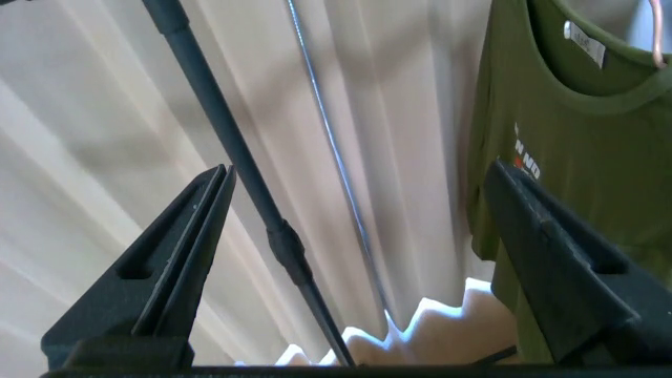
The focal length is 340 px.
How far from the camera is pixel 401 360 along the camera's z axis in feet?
3.35

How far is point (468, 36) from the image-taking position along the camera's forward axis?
51.2 centimetres

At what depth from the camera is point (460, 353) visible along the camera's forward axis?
96.5 cm

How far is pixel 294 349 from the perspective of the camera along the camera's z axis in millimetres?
1039

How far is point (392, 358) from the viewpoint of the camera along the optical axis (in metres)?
1.03

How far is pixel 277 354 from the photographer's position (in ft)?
3.49

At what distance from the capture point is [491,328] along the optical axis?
0.98 meters

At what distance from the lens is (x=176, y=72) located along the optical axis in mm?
457

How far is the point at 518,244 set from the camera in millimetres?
133

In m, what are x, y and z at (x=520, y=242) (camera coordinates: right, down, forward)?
(0.072, 0.021, 0.132)

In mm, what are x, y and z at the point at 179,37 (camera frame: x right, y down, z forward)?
(-110, -107, 240)
